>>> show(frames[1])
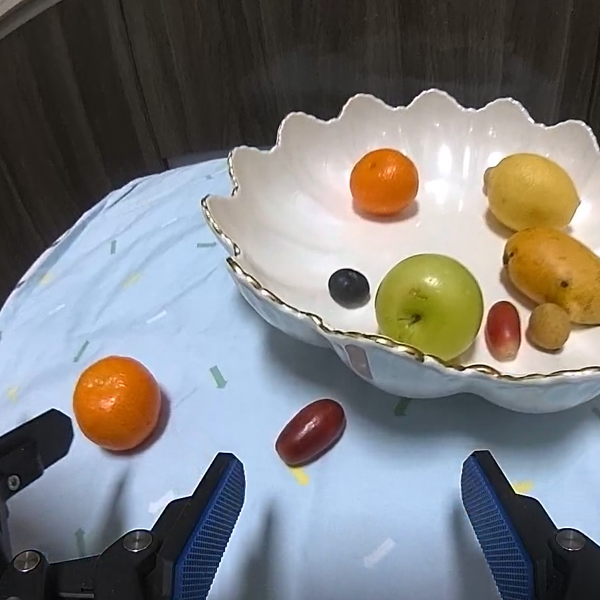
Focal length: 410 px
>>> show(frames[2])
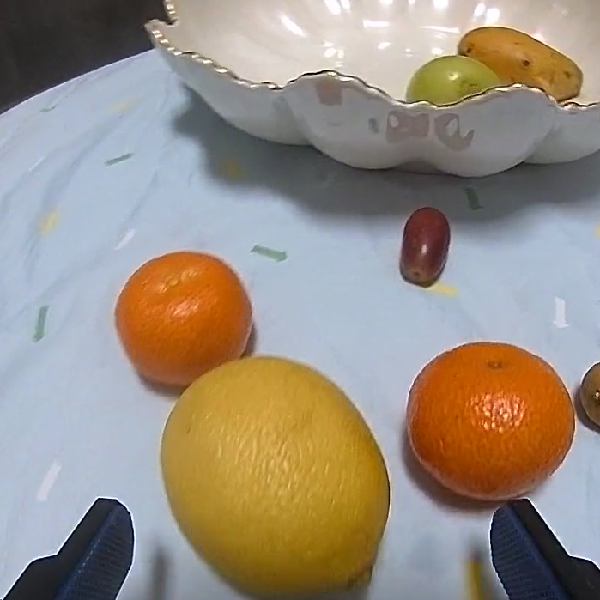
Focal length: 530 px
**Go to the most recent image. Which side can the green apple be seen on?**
right

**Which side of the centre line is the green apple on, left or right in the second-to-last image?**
right

